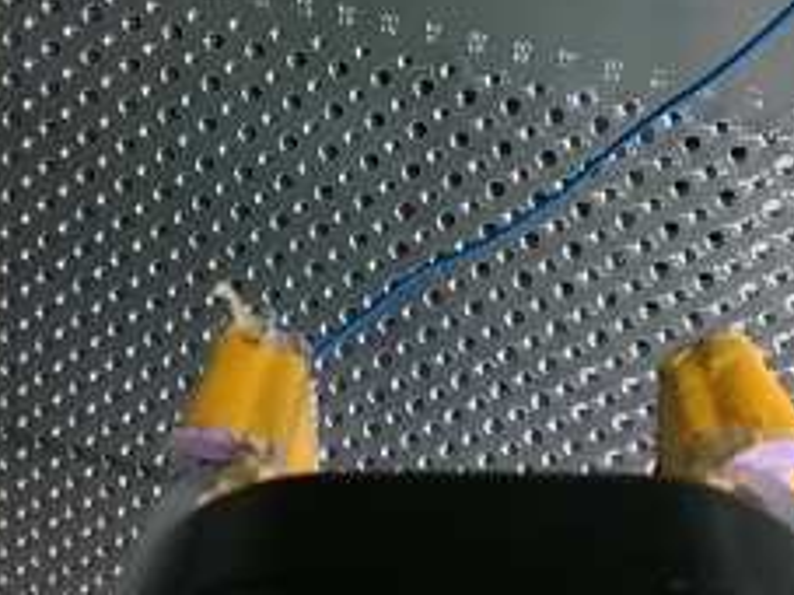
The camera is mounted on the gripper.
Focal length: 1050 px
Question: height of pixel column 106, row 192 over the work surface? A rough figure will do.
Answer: 0 centimeters

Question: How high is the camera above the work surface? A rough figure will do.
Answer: 44 centimeters

